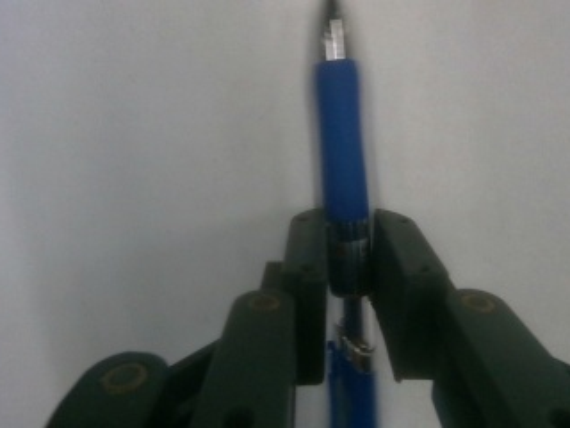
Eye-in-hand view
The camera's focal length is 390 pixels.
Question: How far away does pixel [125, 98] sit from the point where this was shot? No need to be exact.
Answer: Relative to the camera, pixel [125, 98] sits at a depth of 104 mm.

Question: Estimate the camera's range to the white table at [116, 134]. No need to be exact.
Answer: The camera depth at the white table at [116, 134] is 106 mm.

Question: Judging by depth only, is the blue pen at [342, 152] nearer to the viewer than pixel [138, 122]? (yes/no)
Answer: Yes

